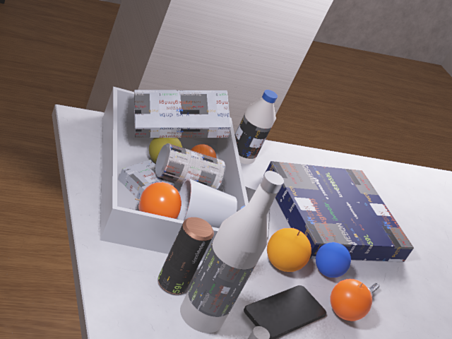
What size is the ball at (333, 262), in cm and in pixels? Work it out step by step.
Real size: about 6.4 cm
Endpoints: (333, 242), (333, 277)
Apparent size = 277 - 242 = 35 px
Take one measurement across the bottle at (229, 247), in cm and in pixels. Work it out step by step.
Real size: about 7.5 cm
Endpoints: (213, 239), (257, 262)
Apparent size = sqrt((257 - 213)^2 + (262 - 239)^2) = 50 px
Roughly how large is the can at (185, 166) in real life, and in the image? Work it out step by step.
Real size: about 13.1 cm
Endpoints: (158, 158), (224, 178)
Apparent size = sqrt((224 - 158)^2 + (178 - 158)^2) = 69 px
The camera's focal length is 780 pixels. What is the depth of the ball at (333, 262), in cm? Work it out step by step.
Distance from the camera = focal length * real size / apparent size = 780 * 6.4 / 35 = 142.6 cm
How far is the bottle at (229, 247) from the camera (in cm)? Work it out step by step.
Distance from the camera = focal length * real size / apparent size = 780 * 7.5 / 50 = 117.0 cm
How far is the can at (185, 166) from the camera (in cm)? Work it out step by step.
Distance from the camera = focal length * real size / apparent size = 780 * 13.1 / 69 = 148.1 cm
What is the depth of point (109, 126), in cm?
152.5
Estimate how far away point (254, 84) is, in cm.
263.1
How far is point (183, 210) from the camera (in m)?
1.462
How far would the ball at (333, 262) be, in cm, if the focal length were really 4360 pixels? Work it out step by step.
Distance from the camera = focal length * real size / apparent size = 4360 * 6.4 / 35 = 797.3 cm
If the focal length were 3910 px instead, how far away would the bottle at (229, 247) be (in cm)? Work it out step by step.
Distance from the camera = focal length * real size / apparent size = 3910 * 7.5 / 50 = 586.5 cm
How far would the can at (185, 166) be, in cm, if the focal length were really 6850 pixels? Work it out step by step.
Distance from the camera = focal length * real size / apparent size = 6850 * 13.1 / 69 = 1300.5 cm
